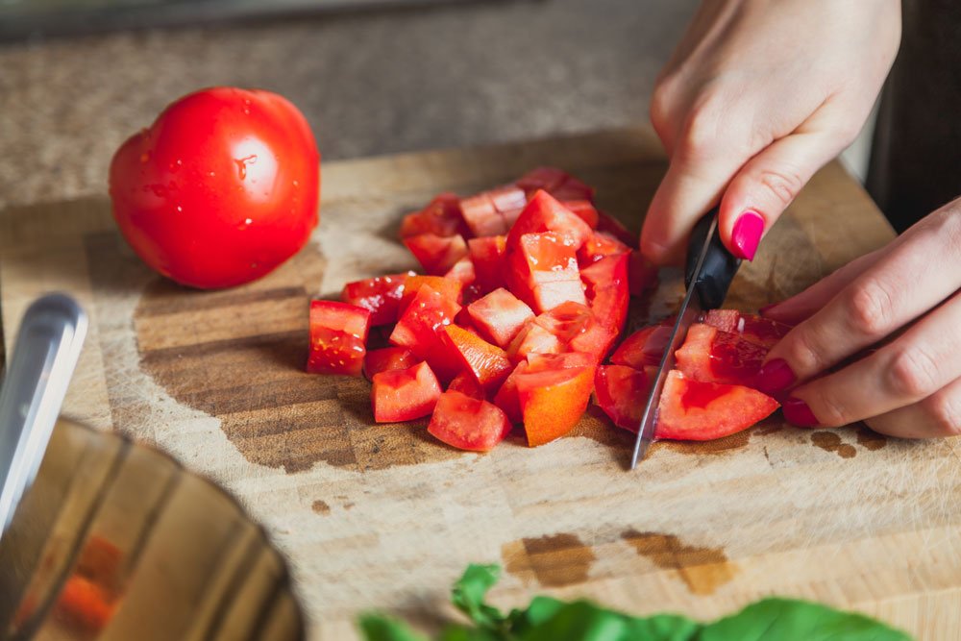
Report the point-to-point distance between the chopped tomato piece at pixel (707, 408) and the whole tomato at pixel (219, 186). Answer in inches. 8.3
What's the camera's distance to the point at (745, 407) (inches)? 22.5
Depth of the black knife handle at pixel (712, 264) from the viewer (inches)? 23.8
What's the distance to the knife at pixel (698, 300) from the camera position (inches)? 24.1
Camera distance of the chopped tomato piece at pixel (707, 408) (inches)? 22.6
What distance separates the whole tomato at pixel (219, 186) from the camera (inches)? 24.8
